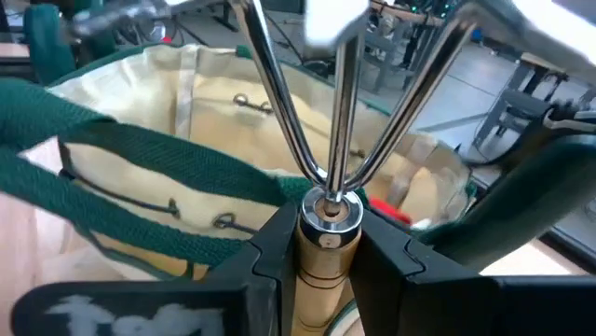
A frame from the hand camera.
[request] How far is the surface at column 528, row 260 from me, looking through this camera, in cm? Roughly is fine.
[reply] Roughly 34cm.
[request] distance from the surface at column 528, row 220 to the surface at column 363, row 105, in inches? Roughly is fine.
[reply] Approximately 5in.
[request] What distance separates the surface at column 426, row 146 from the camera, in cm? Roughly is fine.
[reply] Roughly 17cm from the viewpoint.
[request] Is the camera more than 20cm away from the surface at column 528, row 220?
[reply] No
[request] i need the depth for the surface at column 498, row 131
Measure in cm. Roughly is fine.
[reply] Depth: 276cm.
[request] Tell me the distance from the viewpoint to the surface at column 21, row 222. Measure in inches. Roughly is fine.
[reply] Close to 9in.
